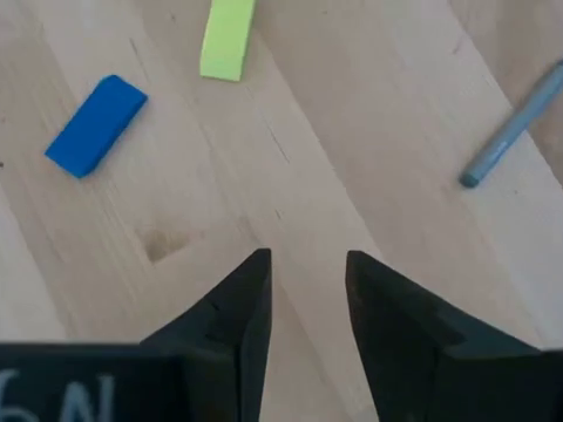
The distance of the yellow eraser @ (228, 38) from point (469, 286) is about 16.1 centimetres.
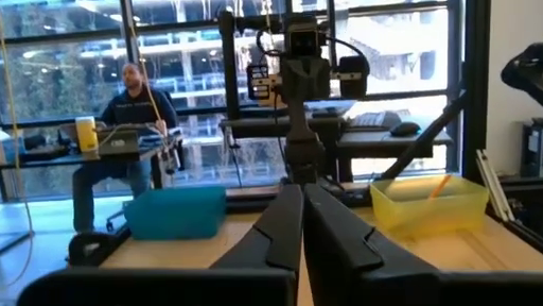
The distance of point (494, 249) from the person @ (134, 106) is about 236.2 centimetres.
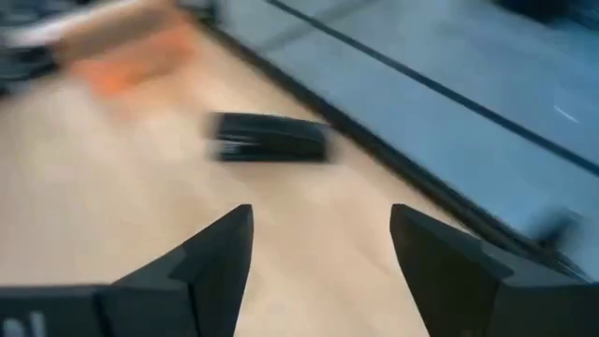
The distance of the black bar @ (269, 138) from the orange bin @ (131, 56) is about 31.3 centimetres.
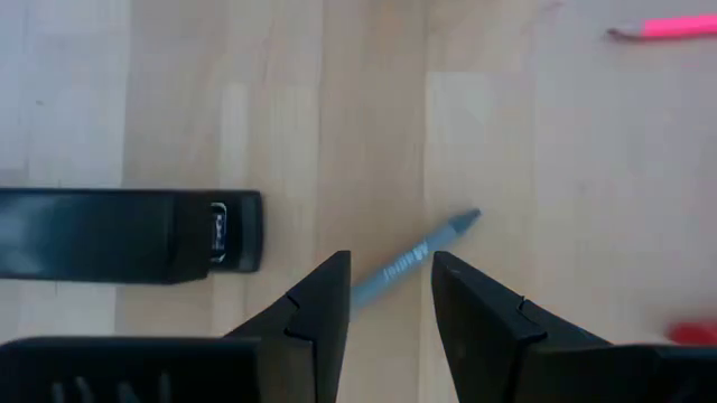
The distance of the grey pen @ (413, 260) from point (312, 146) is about 6.9 centimetres.
